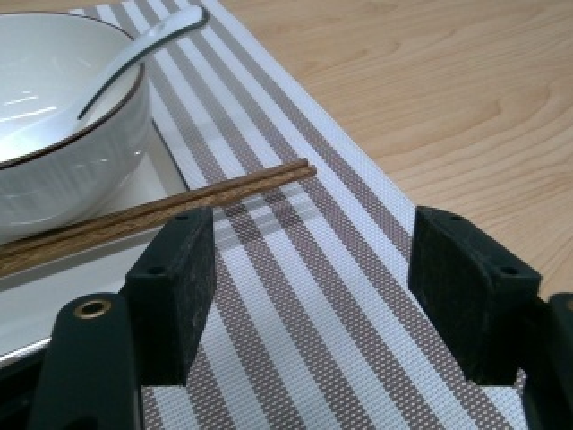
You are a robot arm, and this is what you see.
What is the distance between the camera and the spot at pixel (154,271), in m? 0.072 metres.
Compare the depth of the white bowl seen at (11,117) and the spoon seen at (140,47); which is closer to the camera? The spoon.
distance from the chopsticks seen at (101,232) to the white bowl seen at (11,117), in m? 0.084 metres.
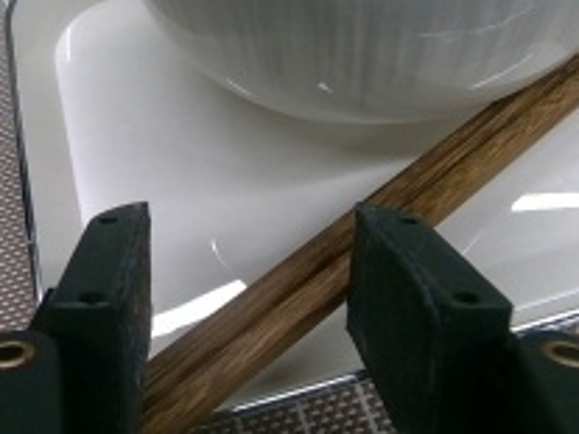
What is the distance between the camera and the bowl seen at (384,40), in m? 0.098 metres.
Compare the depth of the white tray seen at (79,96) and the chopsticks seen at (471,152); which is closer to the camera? The chopsticks.
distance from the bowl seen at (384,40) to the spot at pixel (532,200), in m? 0.069 metres.
